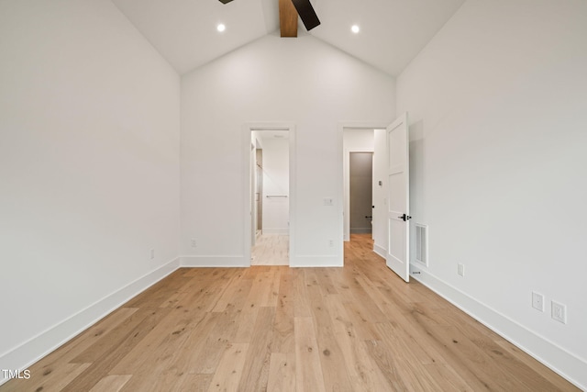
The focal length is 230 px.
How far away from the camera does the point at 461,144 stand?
218cm

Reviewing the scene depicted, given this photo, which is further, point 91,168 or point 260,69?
point 260,69

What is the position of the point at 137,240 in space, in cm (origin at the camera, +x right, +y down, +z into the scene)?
(-169, 48, 245)

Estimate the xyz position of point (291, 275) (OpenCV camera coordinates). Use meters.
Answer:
(-0.03, 1.07, 3.03)

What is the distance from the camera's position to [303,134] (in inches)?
135

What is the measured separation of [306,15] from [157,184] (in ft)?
8.25

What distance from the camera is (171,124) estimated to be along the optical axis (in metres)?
3.15

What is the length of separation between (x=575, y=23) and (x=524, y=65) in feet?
0.96

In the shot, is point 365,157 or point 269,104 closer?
point 269,104

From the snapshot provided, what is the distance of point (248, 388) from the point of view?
1.23 meters

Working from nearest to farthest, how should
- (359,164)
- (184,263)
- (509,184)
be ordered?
(509,184), (184,263), (359,164)

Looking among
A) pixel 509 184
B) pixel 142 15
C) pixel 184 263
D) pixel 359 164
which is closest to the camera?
pixel 509 184

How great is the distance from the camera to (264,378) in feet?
4.26

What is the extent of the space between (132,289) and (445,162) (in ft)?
11.6

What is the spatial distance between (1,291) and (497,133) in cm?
348

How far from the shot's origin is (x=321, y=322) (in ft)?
6.21

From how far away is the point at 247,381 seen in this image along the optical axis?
1.28m

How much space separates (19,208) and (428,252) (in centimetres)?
359

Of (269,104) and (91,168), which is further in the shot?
(269,104)

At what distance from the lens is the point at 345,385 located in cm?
125

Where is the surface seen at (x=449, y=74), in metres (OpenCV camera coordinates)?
(1.64, -1.27, 2.37)

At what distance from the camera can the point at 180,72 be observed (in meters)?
3.34

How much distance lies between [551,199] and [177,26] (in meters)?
3.83
